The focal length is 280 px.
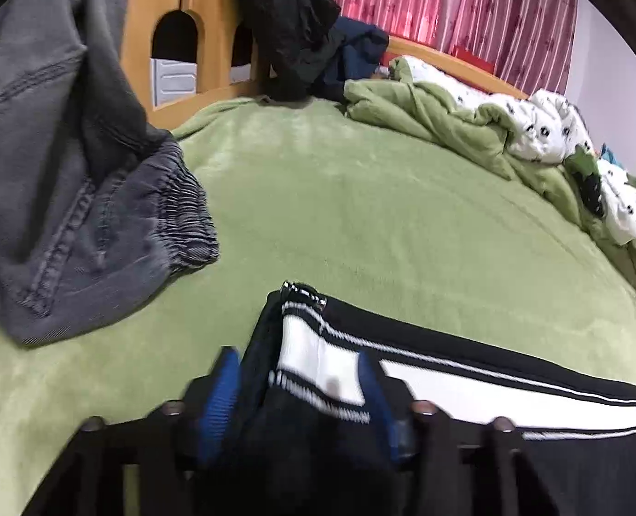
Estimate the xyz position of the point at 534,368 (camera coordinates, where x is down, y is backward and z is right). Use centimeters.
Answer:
(7.4, -14.6, 15.7)

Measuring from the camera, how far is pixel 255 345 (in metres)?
0.137

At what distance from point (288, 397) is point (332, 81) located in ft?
2.572

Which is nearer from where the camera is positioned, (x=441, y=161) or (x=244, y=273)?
(x=244, y=273)

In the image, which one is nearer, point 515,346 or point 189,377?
point 189,377

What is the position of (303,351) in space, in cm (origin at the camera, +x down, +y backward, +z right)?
(4.2, -12.3, -0.6)

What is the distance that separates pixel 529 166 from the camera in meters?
0.540

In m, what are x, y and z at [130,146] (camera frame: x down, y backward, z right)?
(-0.110, -0.208, -0.173)

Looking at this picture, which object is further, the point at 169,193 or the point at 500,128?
the point at 500,128

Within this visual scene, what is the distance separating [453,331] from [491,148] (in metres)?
0.561

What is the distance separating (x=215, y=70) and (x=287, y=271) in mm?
471

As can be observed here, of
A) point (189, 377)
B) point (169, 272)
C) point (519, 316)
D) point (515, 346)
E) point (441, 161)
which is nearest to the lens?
point (189, 377)

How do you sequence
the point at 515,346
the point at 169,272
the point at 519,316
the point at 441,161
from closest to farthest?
the point at 169,272
the point at 515,346
the point at 519,316
the point at 441,161

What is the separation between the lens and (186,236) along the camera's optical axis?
0.193 metres

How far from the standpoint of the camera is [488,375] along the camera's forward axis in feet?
0.474

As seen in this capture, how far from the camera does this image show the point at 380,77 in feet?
2.369

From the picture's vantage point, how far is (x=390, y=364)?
0.146 meters

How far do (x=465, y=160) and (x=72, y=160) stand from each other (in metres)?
0.700

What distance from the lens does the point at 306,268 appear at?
21.6cm

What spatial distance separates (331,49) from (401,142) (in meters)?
0.303

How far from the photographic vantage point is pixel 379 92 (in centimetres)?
59.0

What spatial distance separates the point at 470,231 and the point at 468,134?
374 mm

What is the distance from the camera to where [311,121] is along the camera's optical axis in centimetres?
52.4
